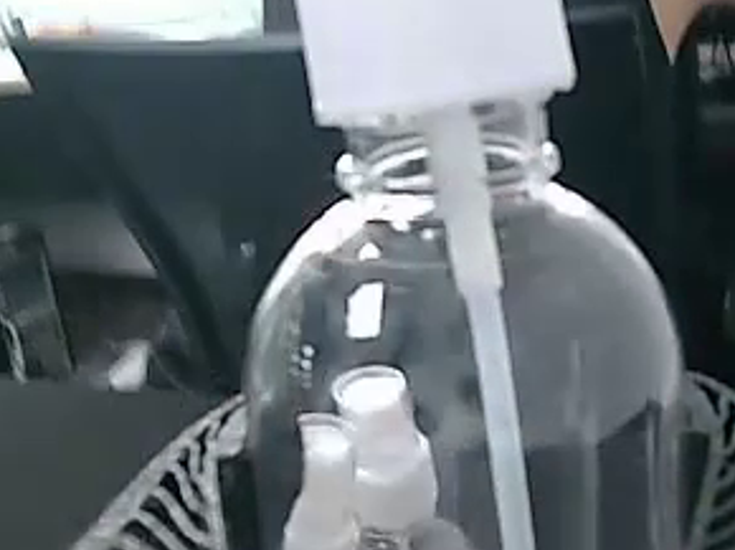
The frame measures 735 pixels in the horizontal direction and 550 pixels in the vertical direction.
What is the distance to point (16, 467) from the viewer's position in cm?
55.3

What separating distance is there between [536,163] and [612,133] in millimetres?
700

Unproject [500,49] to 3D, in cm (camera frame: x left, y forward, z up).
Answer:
(-1.1, 9.9, 2.0)

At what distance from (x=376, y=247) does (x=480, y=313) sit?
13mm

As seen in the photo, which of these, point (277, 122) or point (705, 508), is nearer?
point (705, 508)

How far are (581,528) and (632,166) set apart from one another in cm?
71.0

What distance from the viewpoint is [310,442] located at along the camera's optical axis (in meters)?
0.12

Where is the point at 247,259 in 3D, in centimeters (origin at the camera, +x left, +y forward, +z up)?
(9.2, 91.1, 1.2)

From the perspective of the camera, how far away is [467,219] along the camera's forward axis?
107 mm

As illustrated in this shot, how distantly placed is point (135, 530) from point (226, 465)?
0.52 inches

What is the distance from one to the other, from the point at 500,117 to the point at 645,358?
0.095 ft

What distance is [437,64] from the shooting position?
3.93 inches

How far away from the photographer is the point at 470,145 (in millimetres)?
104

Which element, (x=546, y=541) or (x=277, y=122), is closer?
(x=546, y=541)

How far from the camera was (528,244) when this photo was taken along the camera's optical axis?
0.11 metres

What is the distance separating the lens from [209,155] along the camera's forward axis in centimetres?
87.4

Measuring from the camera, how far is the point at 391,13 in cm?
10.0

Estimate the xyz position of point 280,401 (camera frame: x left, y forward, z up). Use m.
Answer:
(0.009, 0.119, -0.013)

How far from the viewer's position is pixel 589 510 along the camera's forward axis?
11.4 cm
